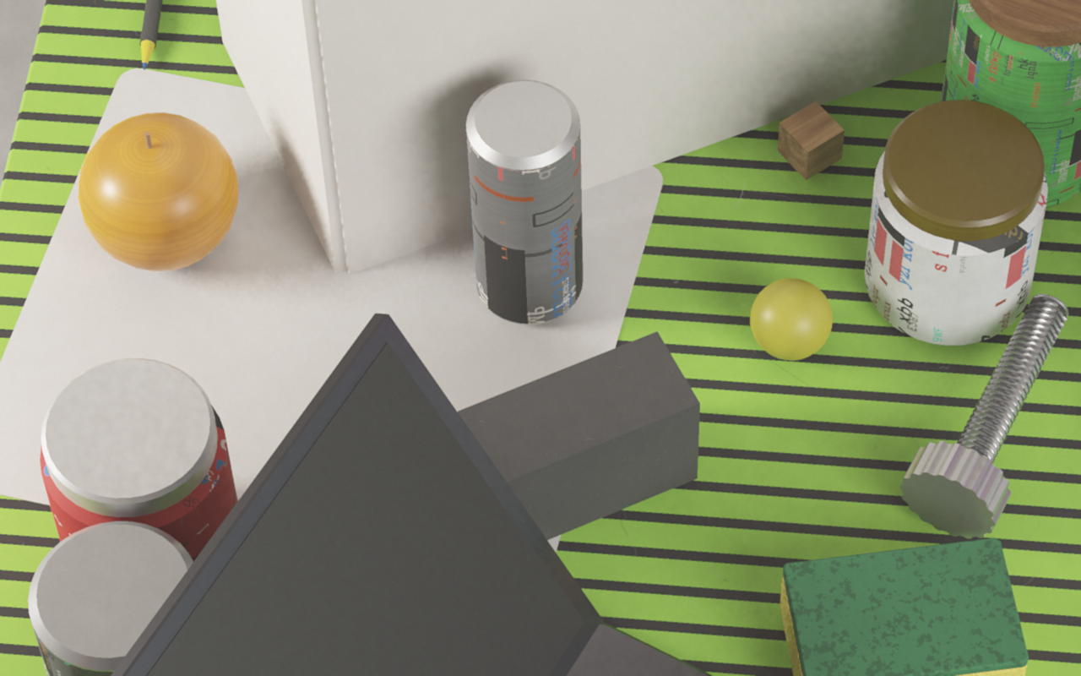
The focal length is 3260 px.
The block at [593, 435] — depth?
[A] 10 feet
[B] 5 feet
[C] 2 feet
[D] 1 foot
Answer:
[B] 5 feet
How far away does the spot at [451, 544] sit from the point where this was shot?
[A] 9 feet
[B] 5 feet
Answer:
[B] 5 feet
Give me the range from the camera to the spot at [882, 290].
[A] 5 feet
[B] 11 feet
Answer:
[A] 5 feet
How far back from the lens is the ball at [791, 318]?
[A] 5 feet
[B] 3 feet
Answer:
[A] 5 feet
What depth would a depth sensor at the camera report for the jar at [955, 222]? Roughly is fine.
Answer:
5 feet
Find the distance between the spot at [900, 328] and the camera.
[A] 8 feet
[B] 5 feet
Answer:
[B] 5 feet
